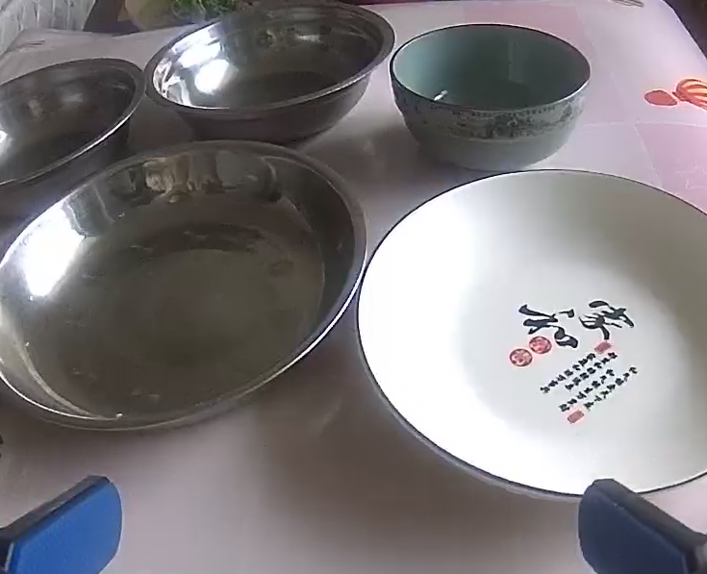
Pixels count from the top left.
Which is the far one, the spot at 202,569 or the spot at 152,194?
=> the spot at 152,194
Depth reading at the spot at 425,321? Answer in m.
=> 0.308 m
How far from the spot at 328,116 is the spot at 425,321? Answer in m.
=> 0.179 m
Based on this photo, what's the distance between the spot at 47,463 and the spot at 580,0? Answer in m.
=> 0.562 m
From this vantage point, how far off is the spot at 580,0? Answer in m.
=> 0.589 m
